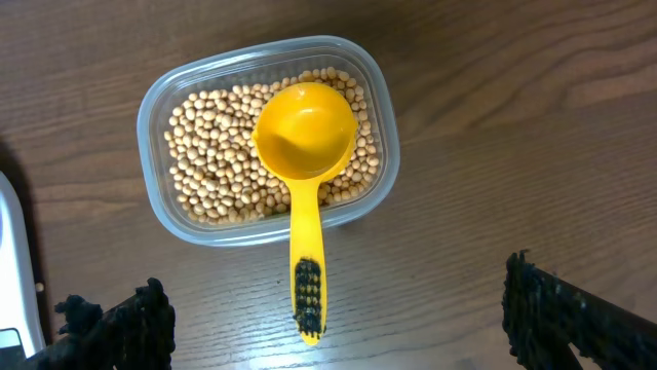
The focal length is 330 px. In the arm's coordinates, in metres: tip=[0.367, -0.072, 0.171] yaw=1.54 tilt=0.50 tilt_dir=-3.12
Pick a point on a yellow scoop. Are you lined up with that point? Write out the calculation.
Yellow scoop: at (304, 133)
Where the gripper would land: (333, 240)
Offset right in the picture ≈ -0.018 m
Offset up in the picture ≈ 0.076 m
Picture right, in the arm's axes = (cos(yaw), sin(yaw)) = (cos(1.54), sin(1.54)) = (0.031, 1.000)
Picture up, in the arm's axes = (-sin(yaw), cos(yaw)) = (-1.000, 0.031)
Move = offset right · picture right + offset up · picture up = -0.018 · (0.031, 1.000) + 0.076 · (-1.000, 0.031) = (-0.077, -0.016) m
Goal = tip + move = (0.367, -0.072) + (-0.077, -0.016) = (0.290, -0.088) m
Distance to move = √((-0.077)² + (-0.016)²) = 0.079 m
Lined up (within 0.02 m)? 0.079 ≥ 0.02, so no
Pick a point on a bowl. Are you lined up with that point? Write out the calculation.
Bowl: at (268, 62)
Where the gripper would land: (333, 240)
Offset right in the picture ≈ -0.041 m
Offset up in the picture ≈ 0.121 m
Picture right, in the arm's axes = (cos(yaw), sin(yaw)) = (cos(1.54), sin(1.54)) = (0.031, 1.000)
Picture up, in the arm's axes = (-sin(yaw), cos(yaw)) = (-1.000, 0.031)
Move = offset right · picture right + offset up · picture up = -0.041 · (0.031, 1.000) + 0.121 · (-1.000, 0.031) = (-0.122, -0.037) m
Goal = tip + move = (0.367, -0.072) + (-0.122, -0.037) = (0.245, -0.109) m
Distance to move = √((-0.122)² + (-0.037)²) = 0.127 m
Lined up (within 0.02 m)? 0.127 ≥ 0.02, so no
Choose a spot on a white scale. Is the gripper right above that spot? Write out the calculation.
White scale: at (22, 335)
Where the gripper would land: (333, 240)
Offset right in the picture ≈ -0.249 m
Offset up in the picture ≈ -0.077 m
Picture right, in the arm's axes = (cos(yaw), sin(yaw)) = (cos(1.54), sin(1.54)) = (0.031, 1.000)
Picture up, in the arm's axes = (-sin(yaw), cos(yaw)) = (-1.000, 0.031)
Move = offset right · picture right + offset up · picture up = -0.249 · (0.031, 1.000) + (-0.077) · (-1.000, 0.031) = (0.069, -0.251) m
Goal = tip + move = (0.367, -0.072) + (0.069, -0.251) = (0.436, -0.323) m
Distance to move = √(0.069² + (-0.251)²) = 0.260 m
Lined up (within 0.02 m)? 0.260 ≥ 0.02, so no
